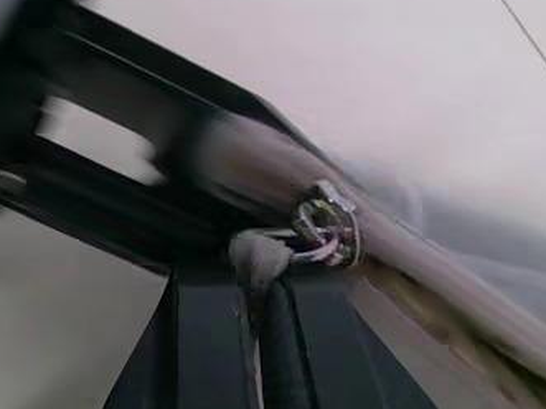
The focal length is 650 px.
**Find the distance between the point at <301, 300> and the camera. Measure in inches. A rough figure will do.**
About 3 inches.

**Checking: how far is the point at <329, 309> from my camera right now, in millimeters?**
About 77 millimeters.

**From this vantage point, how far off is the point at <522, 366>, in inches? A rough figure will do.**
About 4 inches.

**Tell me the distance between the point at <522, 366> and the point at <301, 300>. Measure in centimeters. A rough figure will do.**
About 4 centimeters.

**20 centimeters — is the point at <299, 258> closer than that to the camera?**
Yes.

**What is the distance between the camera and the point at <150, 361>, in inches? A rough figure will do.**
About 3 inches.

